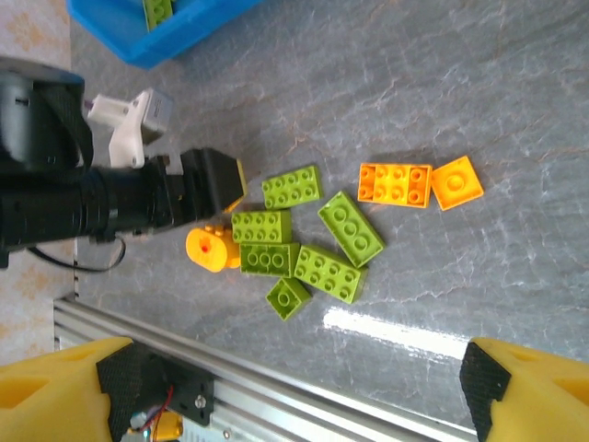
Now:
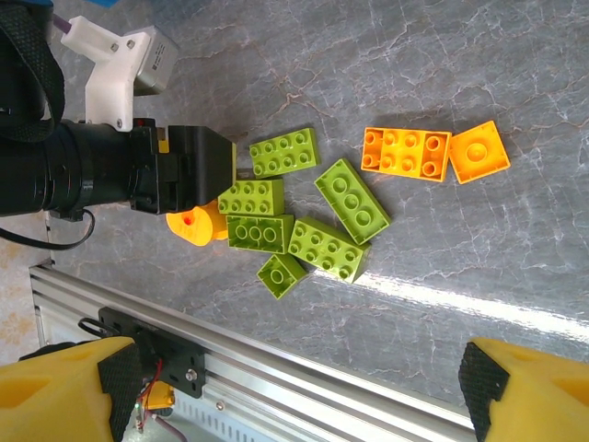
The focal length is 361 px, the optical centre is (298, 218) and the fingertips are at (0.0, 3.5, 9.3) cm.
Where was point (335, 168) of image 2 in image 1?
[335, 199]
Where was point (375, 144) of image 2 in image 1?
[368, 177]
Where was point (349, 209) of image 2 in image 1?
[348, 236]
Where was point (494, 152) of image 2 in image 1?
[470, 182]
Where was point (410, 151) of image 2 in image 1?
[398, 183]
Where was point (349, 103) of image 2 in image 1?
[347, 145]
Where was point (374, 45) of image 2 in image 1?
[367, 97]
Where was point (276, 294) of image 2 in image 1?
[282, 315]
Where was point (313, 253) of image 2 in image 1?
[316, 276]
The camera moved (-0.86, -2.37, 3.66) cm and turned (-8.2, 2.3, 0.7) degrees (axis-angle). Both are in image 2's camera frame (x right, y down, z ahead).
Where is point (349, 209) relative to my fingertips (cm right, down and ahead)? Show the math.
Same point in image 1: (348, 236)
Lens distortion: small
Without the rotation = (348, 236) rotated by (8.2, -2.3, -0.7) degrees = (333, 184)
Shift in y = 184 − 209 = -25 px
Pixels from centre = 184 − 218 = -34 px
Depth = (focal length × move down − pixels from centre × move ahead) ÷ shift = (361 × (-2.37) − (-34) × 3.66) ÷ (-25) = (-855.57 − (-124.44)) ÷ (-25) = -731.13 ÷ (-25) = 29.2 cm
Right of the camera = (x − centre x) × depth ÷ focal length = (349 − 298) × 29.2 ÷ 361 = 4.1 cm
Down from the camera = (y − centre y) × depth ÷ focal length = (209 − 218) × 29.2 ÷ 361 = -0.7 cm
From the fingertips = (right, down, depth) − fingertips = (4.1, -0.7, 29.2) − (0.0, 3.5, 9.3) = (4.1, -4.2, 19.9) cm
Would closing now pinch that exact spot? no
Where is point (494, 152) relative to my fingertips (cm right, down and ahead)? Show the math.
Same point in image 1: (470, 182)
Lens distortion: small
Without the rotation = (470, 182) rotated by (8.2, -2.3, -0.7) degrees = (456, 128)
Shift in x = 456 − 494 = -38 px
Pixels from centre = 456 − 298 = 158 px
Depth = (focal length × move right − pixels from centre × move ahead) ÷ shift = (361 × (-0.86) − 158 × 3.66) ÷ (-38) = (-310.46 − 578.28) ÷ (-38) = -888.74 ÷ (-38) = 23.4 cm
Right of the camera ≈ 12.9 cm
Down from the camera ≈ -4.3 cm
From the fingertips = (right, down, depth) − fingertips = (12.9, -4.3, 23.4) − (0.0, 3.5, 9.3) = (12.9, -7.8, 14.1) cm
Would closing now pinch that exact spot? no
